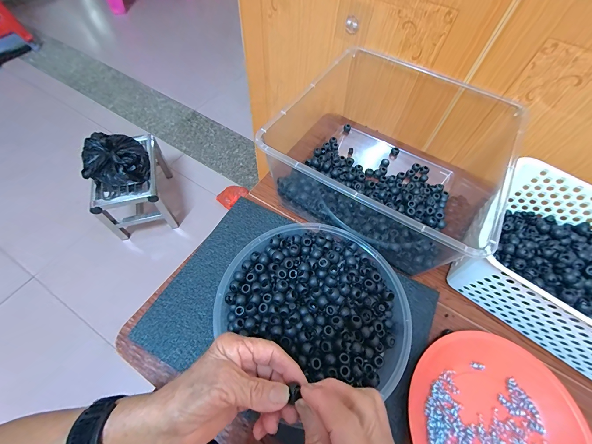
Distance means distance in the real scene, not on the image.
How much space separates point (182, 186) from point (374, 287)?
974 mm

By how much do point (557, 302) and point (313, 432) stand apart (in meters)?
0.290

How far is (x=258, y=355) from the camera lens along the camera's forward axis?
0.244m

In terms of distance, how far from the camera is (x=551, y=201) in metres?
0.398

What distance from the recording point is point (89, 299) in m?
1.074

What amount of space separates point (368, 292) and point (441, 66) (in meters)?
0.373

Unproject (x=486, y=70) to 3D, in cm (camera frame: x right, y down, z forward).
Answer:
(28.3, -22.6, 39.6)

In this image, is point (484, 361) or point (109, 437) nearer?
point (109, 437)

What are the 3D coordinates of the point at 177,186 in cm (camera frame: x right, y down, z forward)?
(-49.4, -14.8, 111.7)

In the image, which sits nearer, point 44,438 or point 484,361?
point 44,438

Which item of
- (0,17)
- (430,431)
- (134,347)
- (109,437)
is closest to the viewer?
(109,437)

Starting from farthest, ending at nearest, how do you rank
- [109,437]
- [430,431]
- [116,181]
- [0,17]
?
[0,17], [116,181], [430,431], [109,437]

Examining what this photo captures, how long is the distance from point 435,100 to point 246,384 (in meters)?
0.509

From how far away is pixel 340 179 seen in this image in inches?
18.30

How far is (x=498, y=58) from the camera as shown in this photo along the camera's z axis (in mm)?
379

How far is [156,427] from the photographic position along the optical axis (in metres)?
0.207

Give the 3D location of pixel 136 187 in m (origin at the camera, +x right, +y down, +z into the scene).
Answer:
(-0.522, -0.112, 0.871)

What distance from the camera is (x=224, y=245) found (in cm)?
40.6

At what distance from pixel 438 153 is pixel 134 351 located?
60.4cm

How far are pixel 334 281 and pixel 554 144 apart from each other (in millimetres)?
410

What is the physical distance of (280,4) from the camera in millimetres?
493

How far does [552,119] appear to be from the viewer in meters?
0.393

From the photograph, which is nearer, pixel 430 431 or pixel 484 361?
pixel 430 431
